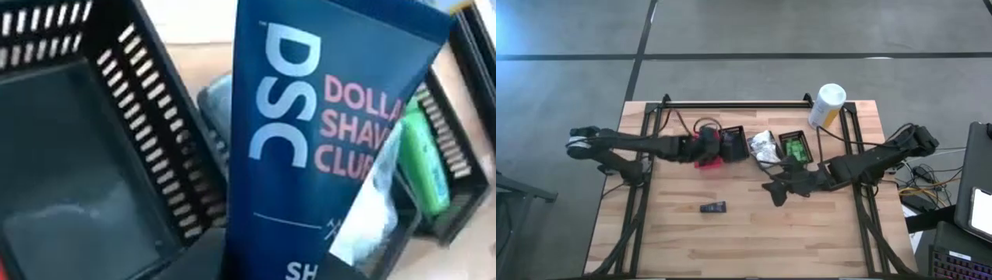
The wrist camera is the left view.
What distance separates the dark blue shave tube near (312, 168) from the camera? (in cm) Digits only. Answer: 6.7
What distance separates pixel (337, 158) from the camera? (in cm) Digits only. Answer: 6.8
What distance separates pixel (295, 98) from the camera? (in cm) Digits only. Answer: 6.5
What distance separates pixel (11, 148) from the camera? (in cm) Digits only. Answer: 20.9
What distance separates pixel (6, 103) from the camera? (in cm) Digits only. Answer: 21.4
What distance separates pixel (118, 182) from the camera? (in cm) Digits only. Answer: 23.7
